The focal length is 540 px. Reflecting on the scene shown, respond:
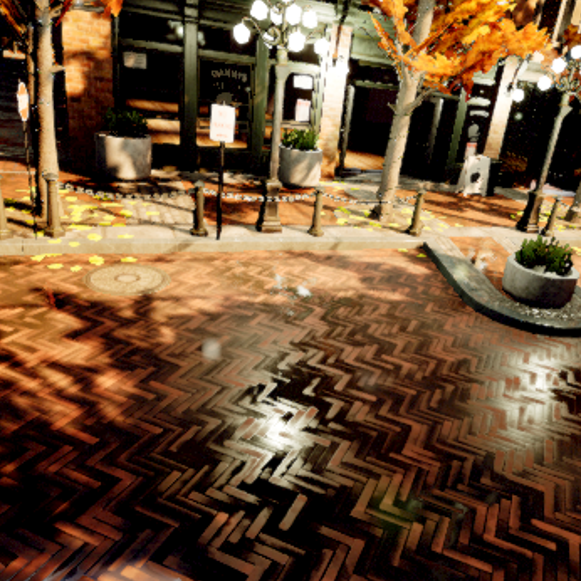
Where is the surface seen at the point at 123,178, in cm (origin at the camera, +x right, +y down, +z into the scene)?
(-321, -218, 1116)

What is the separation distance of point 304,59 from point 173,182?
487 centimetres

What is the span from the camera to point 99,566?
3.39 m

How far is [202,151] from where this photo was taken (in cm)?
1246

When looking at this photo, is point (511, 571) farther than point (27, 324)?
No

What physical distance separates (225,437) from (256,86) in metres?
9.51

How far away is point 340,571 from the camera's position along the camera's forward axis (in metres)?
3.41

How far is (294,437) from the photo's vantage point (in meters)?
4.61

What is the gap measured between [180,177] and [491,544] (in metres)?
10.3

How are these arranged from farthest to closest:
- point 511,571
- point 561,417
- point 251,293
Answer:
1. point 251,293
2. point 561,417
3. point 511,571

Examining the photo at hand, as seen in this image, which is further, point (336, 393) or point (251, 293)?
point (251, 293)

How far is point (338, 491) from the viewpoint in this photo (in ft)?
13.3

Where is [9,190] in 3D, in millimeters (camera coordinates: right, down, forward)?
(-4769, -1704, 9999)

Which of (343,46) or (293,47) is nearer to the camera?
(293,47)

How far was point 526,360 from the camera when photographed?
6202 millimetres

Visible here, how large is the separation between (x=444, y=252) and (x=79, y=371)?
20.6 ft

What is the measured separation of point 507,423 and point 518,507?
1.13 m

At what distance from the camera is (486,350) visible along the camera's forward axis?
6.36 meters

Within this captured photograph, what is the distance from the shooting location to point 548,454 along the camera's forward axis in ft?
15.1

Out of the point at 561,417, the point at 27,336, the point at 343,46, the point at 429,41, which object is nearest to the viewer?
the point at 561,417

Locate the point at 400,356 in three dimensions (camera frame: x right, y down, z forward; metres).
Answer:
(1.28, 0.77, 6.04)

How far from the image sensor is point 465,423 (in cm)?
495

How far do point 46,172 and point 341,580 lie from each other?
742 cm
